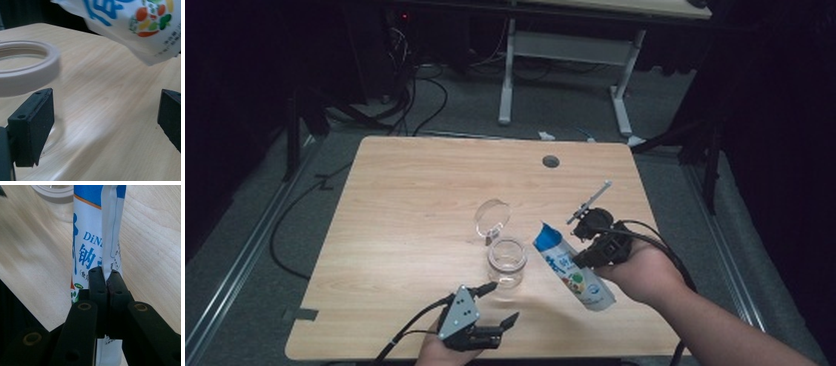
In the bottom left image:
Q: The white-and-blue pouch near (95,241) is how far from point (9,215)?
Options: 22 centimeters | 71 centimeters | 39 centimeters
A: 22 centimeters
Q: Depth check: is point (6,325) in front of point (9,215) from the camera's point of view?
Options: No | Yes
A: No
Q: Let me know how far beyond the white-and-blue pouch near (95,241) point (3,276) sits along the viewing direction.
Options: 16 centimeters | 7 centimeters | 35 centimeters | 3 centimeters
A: 16 centimeters
